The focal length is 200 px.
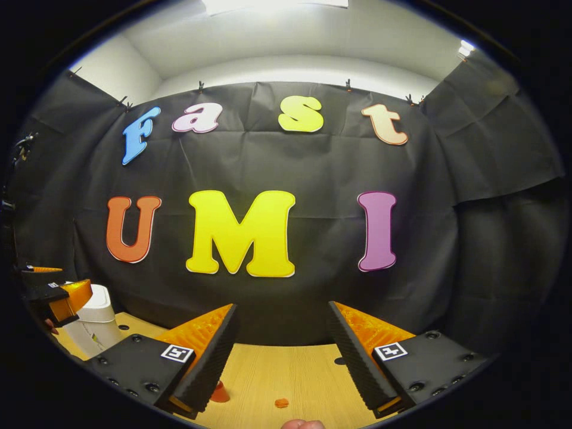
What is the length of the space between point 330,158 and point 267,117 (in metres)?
0.328

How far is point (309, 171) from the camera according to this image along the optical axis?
61.8 centimetres

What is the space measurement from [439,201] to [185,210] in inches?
38.46

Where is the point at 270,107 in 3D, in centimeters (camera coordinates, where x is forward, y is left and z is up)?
(69.3, 6.6, 52.2)

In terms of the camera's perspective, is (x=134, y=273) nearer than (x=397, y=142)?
Yes

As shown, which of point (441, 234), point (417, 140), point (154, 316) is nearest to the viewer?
point (154, 316)

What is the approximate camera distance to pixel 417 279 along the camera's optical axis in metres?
0.554

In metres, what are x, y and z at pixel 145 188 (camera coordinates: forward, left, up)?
(0.576, 0.537, 0.118)

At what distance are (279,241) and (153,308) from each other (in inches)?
22.89

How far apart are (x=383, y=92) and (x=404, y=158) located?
0.569m

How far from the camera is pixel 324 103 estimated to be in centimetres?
71.9

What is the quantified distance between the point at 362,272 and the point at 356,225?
176 mm

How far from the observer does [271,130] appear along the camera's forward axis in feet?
2.184

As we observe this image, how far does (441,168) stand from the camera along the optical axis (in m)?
0.628

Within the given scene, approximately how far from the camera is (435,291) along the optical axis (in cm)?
53.9

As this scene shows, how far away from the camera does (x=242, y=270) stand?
21.12 inches

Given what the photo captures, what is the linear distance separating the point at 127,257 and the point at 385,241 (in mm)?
938

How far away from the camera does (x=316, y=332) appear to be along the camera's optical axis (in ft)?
1.759

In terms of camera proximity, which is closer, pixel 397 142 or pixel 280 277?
pixel 280 277

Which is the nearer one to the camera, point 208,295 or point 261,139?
point 208,295

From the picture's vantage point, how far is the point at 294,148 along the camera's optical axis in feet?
2.108

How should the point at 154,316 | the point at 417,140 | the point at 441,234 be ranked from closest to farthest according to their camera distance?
the point at 154,316 < the point at 441,234 < the point at 417,140

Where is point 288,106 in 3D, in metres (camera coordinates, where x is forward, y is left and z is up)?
(0.704, -0.013, 0.536)
